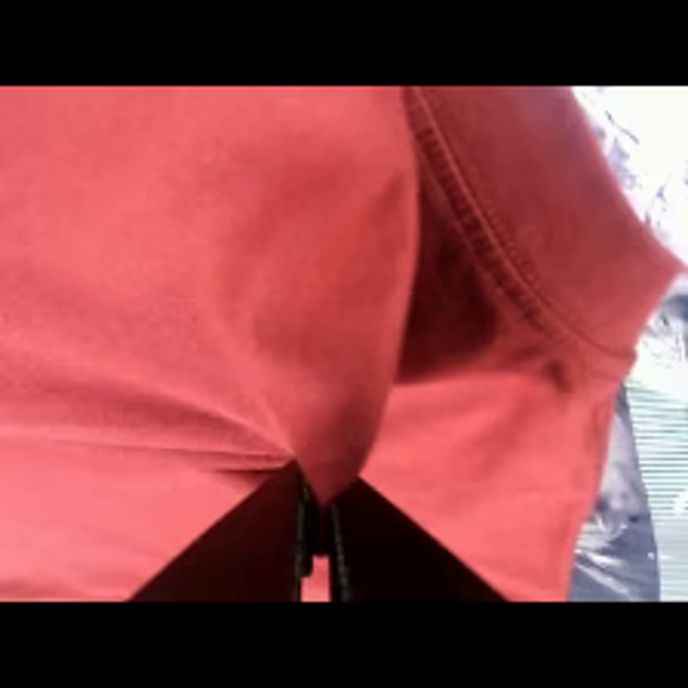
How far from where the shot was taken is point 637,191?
6.52 inches

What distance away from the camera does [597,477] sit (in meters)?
0.235

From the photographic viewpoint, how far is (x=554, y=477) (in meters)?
0.235

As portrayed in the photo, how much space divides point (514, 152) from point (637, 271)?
0.048 m

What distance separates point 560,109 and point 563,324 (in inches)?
2.37

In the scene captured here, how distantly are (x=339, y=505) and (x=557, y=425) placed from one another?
0.362 feet

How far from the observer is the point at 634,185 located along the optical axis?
0.541 feet

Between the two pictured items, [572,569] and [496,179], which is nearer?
[496,179]

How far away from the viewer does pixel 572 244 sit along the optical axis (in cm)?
17.6

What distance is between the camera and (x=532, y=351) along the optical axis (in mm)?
200

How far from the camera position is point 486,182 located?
16.7 centimetres

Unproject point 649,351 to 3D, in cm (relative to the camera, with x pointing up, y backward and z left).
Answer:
(0.8, -19.6, -9.7)

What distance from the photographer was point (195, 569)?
104 mm

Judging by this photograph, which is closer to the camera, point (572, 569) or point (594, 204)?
point (594, 204)

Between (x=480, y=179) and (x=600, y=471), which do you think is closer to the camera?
(x=480, y=179)

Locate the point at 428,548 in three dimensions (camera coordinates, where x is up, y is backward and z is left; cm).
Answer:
(-2.7, -11.6, -2.1)

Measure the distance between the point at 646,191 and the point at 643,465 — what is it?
0.099 meters

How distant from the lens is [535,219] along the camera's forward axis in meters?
0.172

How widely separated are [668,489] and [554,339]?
0.078 metres

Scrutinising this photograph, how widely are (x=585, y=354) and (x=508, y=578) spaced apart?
0.351 feet

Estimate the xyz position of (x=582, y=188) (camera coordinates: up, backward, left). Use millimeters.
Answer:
(45, -166, -66)
